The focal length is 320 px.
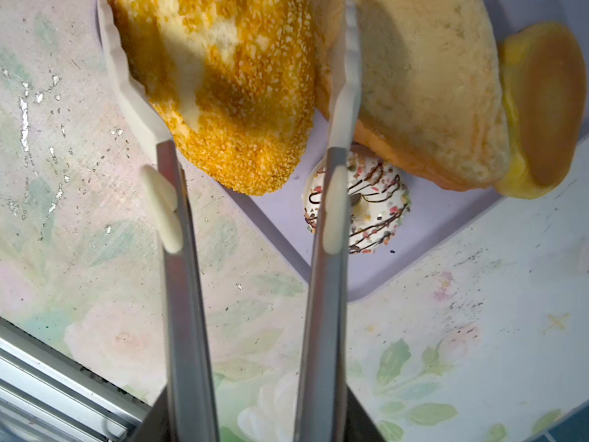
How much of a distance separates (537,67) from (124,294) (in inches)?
12.01

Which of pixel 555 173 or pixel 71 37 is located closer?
pixel 71 37

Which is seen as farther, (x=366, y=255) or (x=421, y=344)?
(x=421, y=344)

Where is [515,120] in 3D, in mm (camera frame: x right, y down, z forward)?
(113, -50, 186)

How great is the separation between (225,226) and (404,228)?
0.139 metres

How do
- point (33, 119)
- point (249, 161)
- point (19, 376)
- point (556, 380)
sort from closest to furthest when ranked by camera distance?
point (249, 161) < point (33, 119) < point (19, 376) < point (556, 380)

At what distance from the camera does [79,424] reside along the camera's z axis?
0.958 feet

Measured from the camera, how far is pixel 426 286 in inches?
11.66

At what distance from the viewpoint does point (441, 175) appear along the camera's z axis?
17.9 centimetres

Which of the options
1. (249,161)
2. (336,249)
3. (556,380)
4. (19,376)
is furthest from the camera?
(556,380)

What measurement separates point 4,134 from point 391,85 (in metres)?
0.244

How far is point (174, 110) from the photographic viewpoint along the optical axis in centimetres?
14.2

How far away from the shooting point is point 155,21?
12.1cm

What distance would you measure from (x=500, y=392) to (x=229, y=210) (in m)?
0.330

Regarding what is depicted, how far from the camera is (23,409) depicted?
0.898 ft

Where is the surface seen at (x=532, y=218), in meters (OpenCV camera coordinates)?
(0.186, -0.003, 0.287)

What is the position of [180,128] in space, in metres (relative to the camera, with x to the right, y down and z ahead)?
(-0.056, -0.042, 0.149)

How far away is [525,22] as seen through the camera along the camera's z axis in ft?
0.732

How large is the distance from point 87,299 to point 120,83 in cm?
21.1

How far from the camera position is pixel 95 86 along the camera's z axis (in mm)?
189

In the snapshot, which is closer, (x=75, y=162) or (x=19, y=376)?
(x=75, y=162)

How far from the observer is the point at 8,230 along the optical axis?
212 mm

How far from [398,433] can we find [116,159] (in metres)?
0.374
